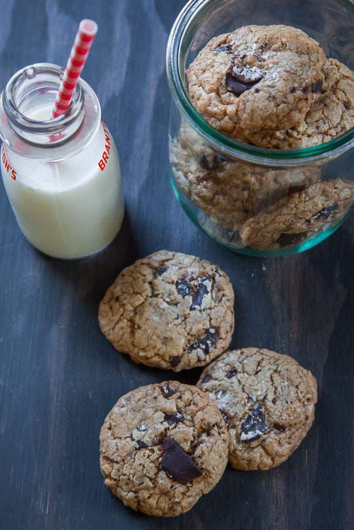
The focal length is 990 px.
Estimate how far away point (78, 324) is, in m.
0.636
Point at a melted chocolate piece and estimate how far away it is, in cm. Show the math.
Location: (178, 462)
Edge pixels: (163, 440), (191, 480)
Size in pixels = √((191 − 163)² + (480 − 440)²) = 49 px
Physical size ≈ 2.8 cm
Depth = focal length × physical size ÷ size in pixels = 990 × 2.8 ÷ 49 = 56.6 cm
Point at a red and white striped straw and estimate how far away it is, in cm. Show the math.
Location: (75, 65)
Edge pixels: (56, 116), (90, 21)
Size in pixels = √((90 − 56)² + (116 − 21)²) = 101 px
Physical size ≈ 5.2 cm
Depth = focal length × physical size ÷ size in pixels = 990 × 5.2 ÷ 101 = 51.0 cm
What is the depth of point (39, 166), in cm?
56.5
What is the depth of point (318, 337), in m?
0.638
